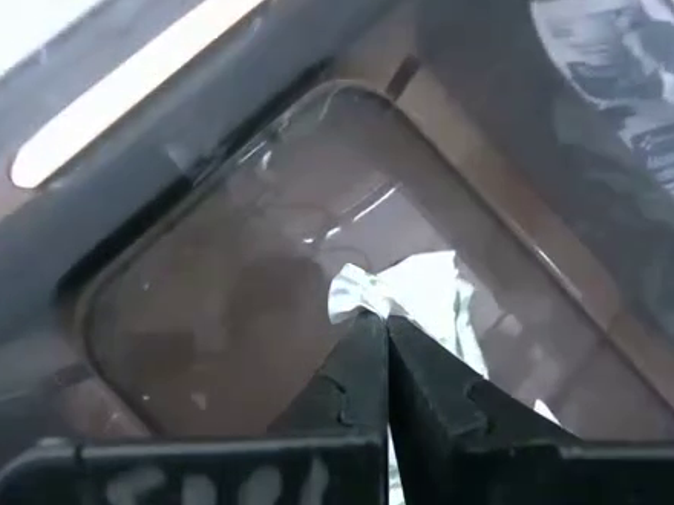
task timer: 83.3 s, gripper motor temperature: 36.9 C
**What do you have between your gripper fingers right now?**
I'm gripping a crumpled, thin white item that looks like paper or a wrapper.

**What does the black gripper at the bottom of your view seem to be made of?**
Probably black plastic

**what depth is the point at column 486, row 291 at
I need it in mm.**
158 mm

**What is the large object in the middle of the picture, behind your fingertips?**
It's a shallow brownish tray or container with rounded corners and a shiny surface.

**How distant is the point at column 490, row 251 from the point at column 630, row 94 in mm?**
66 mm

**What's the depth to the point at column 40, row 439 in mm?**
135 mm

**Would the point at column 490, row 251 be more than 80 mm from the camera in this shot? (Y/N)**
Y

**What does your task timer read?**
83.3 seconds

